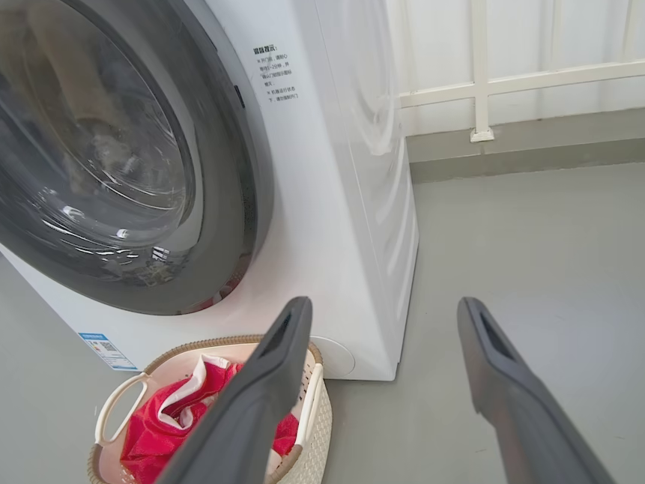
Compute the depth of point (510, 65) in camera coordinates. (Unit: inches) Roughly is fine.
48 inches

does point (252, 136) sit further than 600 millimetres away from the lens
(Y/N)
N

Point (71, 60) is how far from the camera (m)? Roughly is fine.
0.43 metres

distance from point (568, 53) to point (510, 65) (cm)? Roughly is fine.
18 centimetres

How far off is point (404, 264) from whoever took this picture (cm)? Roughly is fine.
73 centimetres

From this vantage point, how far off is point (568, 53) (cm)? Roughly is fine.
112 centimetres

